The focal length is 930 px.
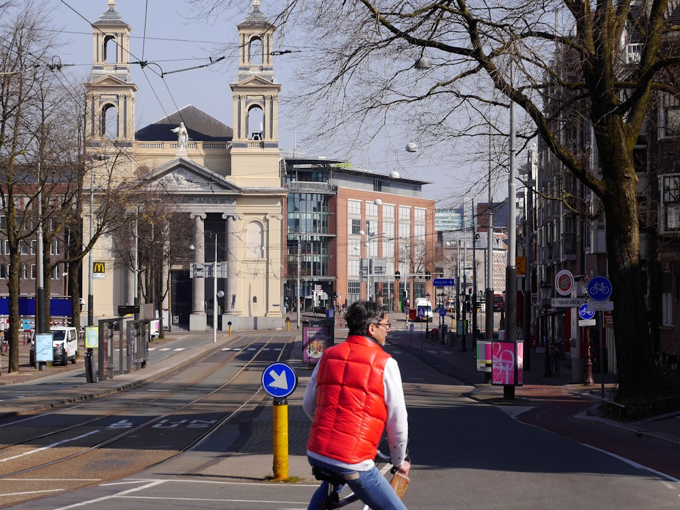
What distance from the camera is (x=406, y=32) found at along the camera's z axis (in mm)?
15758

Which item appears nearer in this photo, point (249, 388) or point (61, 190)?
point (249, 388)

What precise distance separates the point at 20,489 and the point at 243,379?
23112mm

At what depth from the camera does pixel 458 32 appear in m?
16.5

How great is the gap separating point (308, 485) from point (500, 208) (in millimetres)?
14683

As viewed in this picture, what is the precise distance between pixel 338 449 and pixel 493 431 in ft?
39.3

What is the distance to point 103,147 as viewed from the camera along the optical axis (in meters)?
43.8

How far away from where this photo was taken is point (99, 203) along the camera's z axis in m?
51.9

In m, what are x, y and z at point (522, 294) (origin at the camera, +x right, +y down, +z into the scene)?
(11.13, 2.38, 56.59)

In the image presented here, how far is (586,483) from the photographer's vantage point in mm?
10703

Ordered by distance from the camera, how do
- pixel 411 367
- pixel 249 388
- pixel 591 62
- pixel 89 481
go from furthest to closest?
pixel 411 367, pixel 249 388, pixel 591 62, pixel 89 481

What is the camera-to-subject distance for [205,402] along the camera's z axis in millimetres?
24203

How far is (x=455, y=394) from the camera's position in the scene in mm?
26672

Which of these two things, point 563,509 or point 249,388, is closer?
point 563,509

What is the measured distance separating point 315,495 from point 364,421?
71 centimetres

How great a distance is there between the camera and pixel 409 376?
34531 mm

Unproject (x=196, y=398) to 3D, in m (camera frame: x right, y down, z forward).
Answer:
(-3.99, 3.99, 25.89)

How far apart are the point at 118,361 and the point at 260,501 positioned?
29303 millimetres

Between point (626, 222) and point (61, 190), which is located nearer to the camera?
point (626, 222)

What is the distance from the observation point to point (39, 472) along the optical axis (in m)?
12.3

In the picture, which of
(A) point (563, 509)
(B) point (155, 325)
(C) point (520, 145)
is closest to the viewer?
(A) point (563, 509)

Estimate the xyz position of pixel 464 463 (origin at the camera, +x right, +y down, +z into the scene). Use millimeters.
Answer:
(1663, 2793, 12445)

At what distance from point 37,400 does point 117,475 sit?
1254cm
